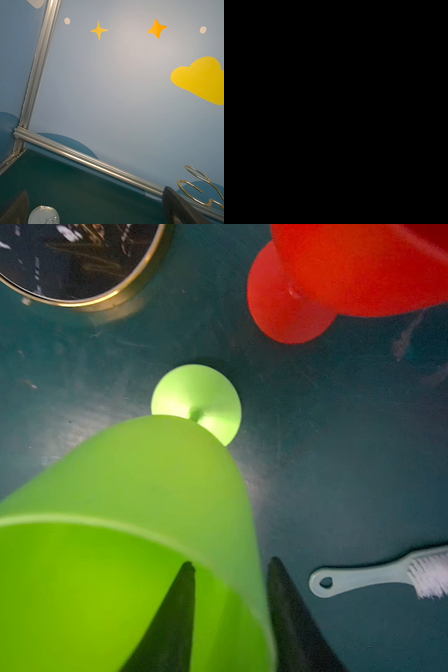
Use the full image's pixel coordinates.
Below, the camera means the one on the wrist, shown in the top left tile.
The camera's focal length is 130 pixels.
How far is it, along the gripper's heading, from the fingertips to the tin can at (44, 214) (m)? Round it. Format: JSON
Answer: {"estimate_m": 0.13}
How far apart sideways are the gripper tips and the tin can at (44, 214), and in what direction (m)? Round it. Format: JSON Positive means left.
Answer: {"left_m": 0.12}
